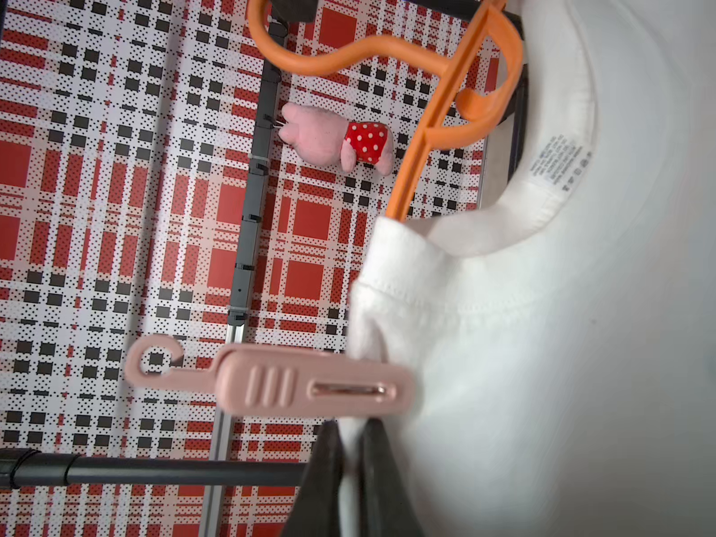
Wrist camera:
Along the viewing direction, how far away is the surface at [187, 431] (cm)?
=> around 55.1 centimetres
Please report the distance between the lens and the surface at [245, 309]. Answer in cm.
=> around 53.3 centimetres
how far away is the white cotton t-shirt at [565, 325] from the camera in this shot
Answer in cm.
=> around 9.1 centimetres
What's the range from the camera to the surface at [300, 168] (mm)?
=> around 595 millimetres
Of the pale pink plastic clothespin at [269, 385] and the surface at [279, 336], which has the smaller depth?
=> the pale pink plastic clothespin at [269, 385]
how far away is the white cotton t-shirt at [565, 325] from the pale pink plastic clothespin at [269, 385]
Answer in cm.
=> around 8.5 centimetres
